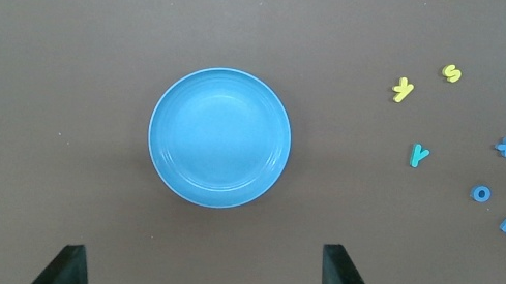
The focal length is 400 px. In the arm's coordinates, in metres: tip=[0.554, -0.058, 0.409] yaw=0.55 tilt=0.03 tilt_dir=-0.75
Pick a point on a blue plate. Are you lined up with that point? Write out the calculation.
Blue plate: pixel (219, 124)
Spot straight below the gripper: (221, 112)
Gap right in the image ~ -0.003 m
Gap up in the image ~ -0.017 m
Image right, in the arm's axes = (cos(yaw), sin(yaw)) = (cos(0.55), sin(0.55)) = (0.853, 0.523)
Image up, in the arm's axes = (-sin(yaw), cos(yaw)) = (-0.523, 0.853)
Move = gap right * image right + gap up * image up = -0.003 * (0.853, 0.523) + (-0.017) * (-0.523, 0.853) = (0.006, -0.016) m
Target = tip + move = (0.554, -0.058) + (0.006, -0.016) = (0.560, -0.074) m
Distance to move = sqrt(0.006**2 + (-0.016)**2) = 0.017 m
Lined up (within 0.02 m)? 0.017 < 0.02, so yes
